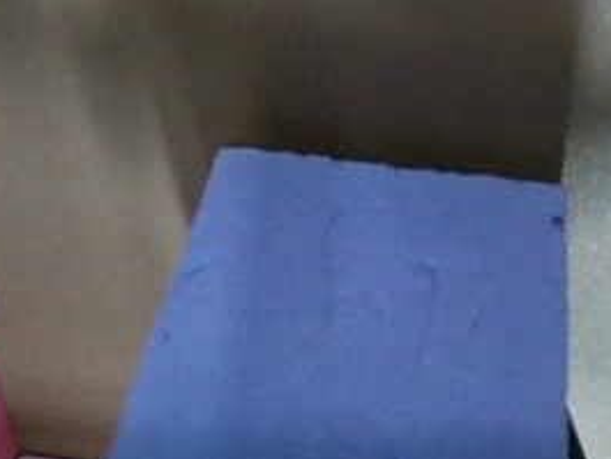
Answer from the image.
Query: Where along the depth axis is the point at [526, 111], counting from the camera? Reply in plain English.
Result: I'd estimate 142mm.
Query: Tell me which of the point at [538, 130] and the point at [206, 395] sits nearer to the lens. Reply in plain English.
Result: Looks like the point at [206, 395].
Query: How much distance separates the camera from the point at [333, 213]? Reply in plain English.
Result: Approximately 143mm.
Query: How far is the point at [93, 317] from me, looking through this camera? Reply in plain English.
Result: It's roughly 206mm from the lens.
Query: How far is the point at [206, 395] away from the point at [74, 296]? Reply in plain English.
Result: Close to 87mm.
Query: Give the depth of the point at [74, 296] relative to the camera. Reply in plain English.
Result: The camera is 202mm from the point at [74, 296].
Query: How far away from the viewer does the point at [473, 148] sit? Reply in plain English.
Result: It's 150mm away.
